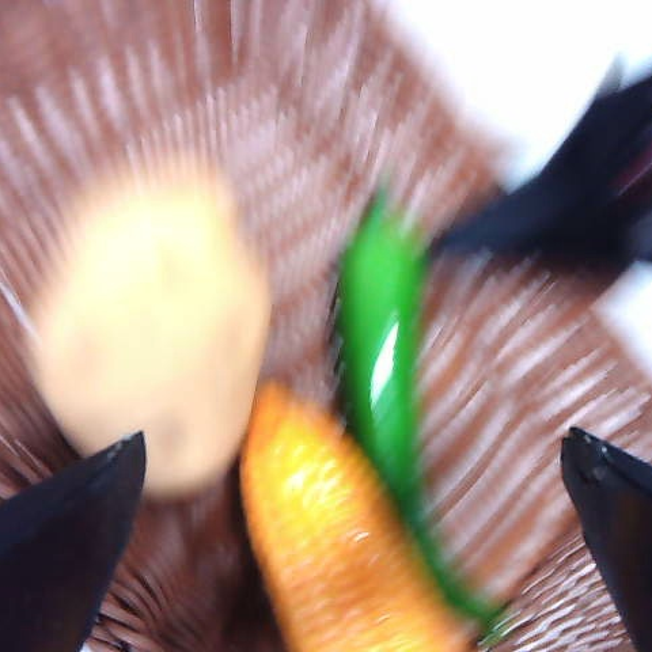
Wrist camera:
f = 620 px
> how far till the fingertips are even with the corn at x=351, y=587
Around 3.7 cm
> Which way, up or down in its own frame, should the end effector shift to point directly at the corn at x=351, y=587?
Down
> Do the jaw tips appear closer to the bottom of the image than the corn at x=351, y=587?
No
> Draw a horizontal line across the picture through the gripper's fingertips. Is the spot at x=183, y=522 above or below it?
Below
